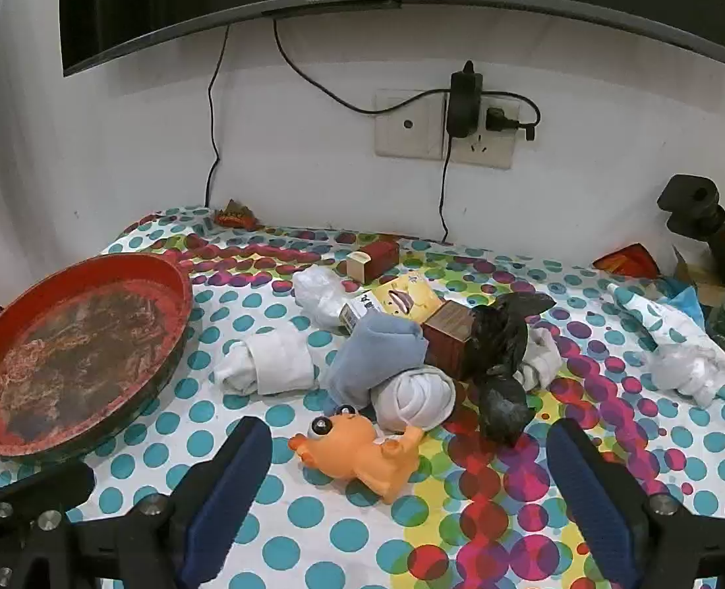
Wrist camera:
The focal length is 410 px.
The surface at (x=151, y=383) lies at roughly 313 millimeters from the camera.
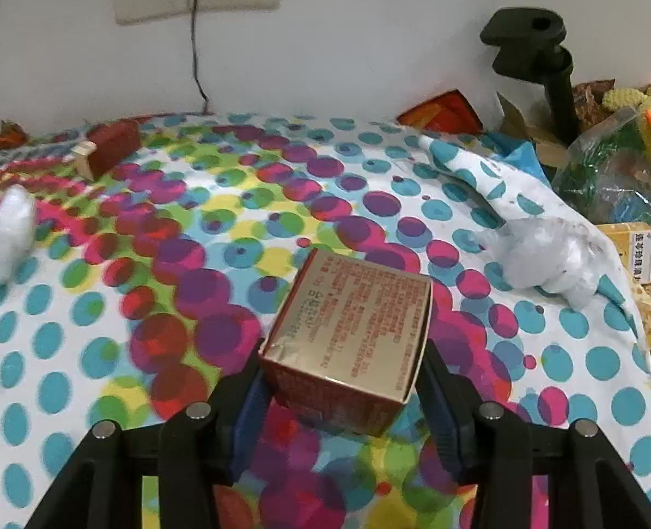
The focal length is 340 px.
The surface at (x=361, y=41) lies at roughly 265 millimeters from the camera.
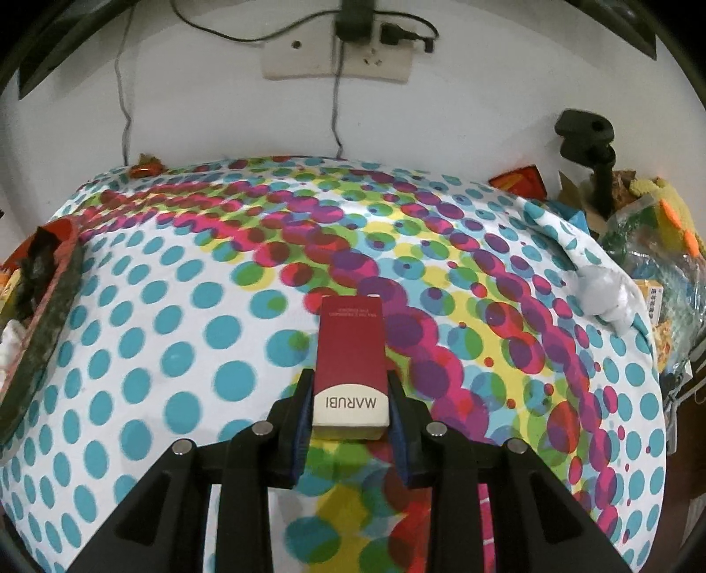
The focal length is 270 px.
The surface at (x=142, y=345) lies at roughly 139 millimeters from the camera.
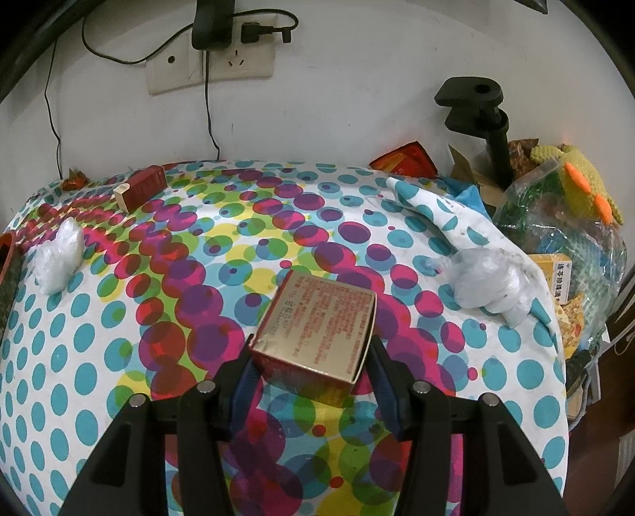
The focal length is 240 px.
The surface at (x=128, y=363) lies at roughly 112 millimeters from the camera.
